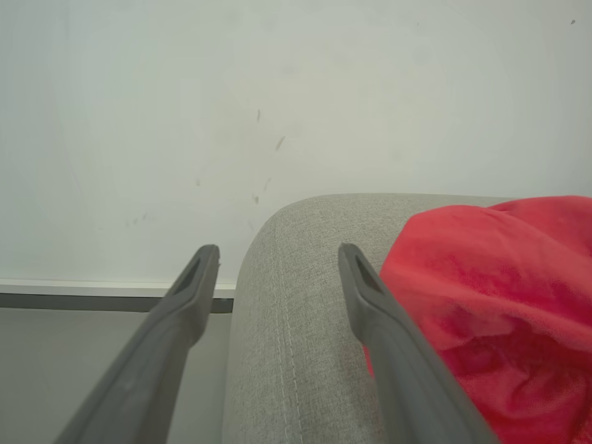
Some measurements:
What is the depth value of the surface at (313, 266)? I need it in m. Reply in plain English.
The camera sees the surface at (313, 266) at a depth of 0.214 m.
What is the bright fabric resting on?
The red cloth is resting on a grey upholstered piece of furniture.
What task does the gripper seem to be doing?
Possibly picking up or placing cloth
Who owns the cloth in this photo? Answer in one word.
Unknown
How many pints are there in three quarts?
Six pints
